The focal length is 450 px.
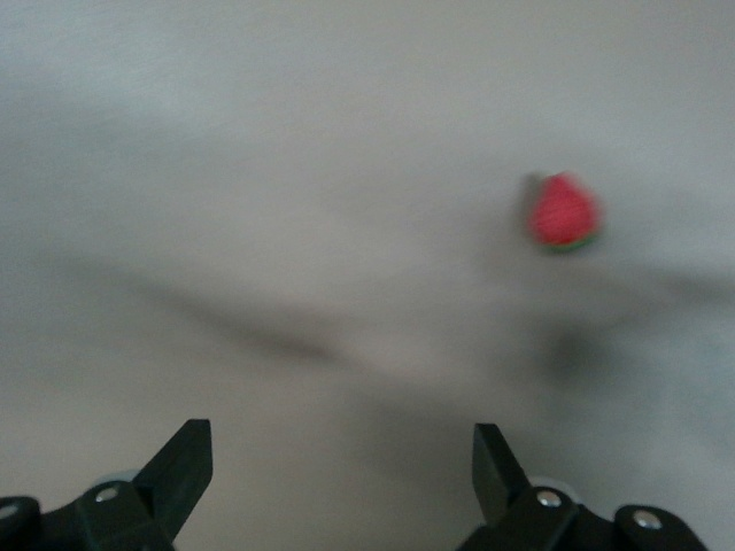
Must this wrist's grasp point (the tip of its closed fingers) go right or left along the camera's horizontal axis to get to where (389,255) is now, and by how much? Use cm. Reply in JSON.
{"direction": "right", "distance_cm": 2.0}

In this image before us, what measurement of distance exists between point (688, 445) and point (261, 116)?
12.24 inches

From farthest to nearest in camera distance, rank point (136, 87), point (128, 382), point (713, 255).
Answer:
1. point (713, 255)
2. point (128, 382)
3. point (136, 87)

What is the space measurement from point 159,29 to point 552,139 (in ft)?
0.644

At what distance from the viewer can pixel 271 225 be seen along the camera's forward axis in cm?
22.1

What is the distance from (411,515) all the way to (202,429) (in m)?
0.166

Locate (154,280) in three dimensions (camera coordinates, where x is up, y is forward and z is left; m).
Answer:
(0.000, 0.221, 0.108)

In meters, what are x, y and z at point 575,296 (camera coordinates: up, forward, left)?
(-0.009, 0.245, -0.113)

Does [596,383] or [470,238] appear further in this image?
[596,383]

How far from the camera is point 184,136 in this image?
0.689ft

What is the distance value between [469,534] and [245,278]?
199 millimetres

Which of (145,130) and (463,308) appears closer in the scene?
(145,130)

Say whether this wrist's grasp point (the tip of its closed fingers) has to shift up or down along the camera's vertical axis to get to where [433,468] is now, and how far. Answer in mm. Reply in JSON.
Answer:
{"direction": "down", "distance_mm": 46}

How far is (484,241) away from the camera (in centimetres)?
23.4

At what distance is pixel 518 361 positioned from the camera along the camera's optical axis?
248 mm

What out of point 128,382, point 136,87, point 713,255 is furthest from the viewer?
point 713,255

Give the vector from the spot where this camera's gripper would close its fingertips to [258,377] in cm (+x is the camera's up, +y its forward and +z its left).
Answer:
(1.1, 7.1, 4.9)

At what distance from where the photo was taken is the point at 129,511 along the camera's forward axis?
9.7cm

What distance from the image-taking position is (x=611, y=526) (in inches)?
4.00

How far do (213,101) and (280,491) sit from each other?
0.683 feet

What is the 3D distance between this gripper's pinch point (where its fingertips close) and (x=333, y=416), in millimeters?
80

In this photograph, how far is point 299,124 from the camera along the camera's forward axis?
0.701ft

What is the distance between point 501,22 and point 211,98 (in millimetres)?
144

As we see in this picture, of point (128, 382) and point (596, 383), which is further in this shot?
point (596, 383)

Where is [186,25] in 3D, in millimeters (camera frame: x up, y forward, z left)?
(116, 201, 84)

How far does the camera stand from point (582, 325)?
248 mm

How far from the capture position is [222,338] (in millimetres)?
229
